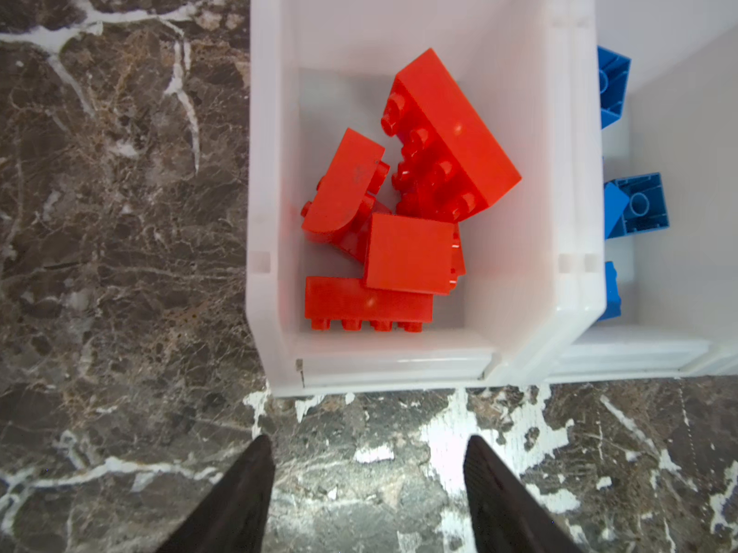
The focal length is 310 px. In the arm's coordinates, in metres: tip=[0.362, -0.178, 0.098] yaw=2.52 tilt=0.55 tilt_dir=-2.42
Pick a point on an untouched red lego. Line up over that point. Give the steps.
Untouched red lego: pixel (413, 244)
Where the gripper would land: (348, 397)
Gap right in the picture ~ 0.028 m
Gap up in the picture ~ 0.067 m
Picture right, in the arm's axes = (cos(yaw), sin(yaw)) = (cos(2.52), sin(2.52)) = (-0.813, 0.582)
Picture up, in the arm's axes = (-sin(yaw), cos(yaw)) = (-0.582, -0.813)
Move = gap right * picture right + gap up * picture up = 0.028 * (-0.813, 0.582) + 0.067 * (-0.582, -0.813) = (-0.062, -0.038) m
New position = tip + move = (0.362, -0.178) + (-0.062, -0.038) = (0.300, -0.216) m
Length of the move = sqrt((-0.062)**2 + (-0.038)**2) = 0.073 m
Lined up to begin with (within 0.02 m)? 0.073 >= 0.02, so no
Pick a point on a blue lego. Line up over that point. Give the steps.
Blue lego: pixel (644, 215)
Where the gripper would land: (348, 397)
Gap right in the picture ~ 0.183 m
Gap up in the picture ~ 0.090 m
Picture right, in the arm's axes = (cos(yaw), sin(yaw)) = (cos(2.52), sin(2.52)) = (-0.813, 0.582)
Picture up, in the arm's axes = (-sin(yaw), cos(yaw)) = (-0.582, -0.813)
Move = gap right * picture right + gap up * picture up = 0.183 * (-0.813, 0.582) + 0.090 * (-0.582, -0.813) = (-0.201, 0.033) m
New position = tip + move = (0.362, -0.178) + (-0.201, 0.033) = (0.161, -0.145) m
Length of the move = sqrt((-0.201)**2 + 0.033**2) = 0.204 m
Lined up to begin with (within 0.02 m)? 0.204 >= 0.02, so no
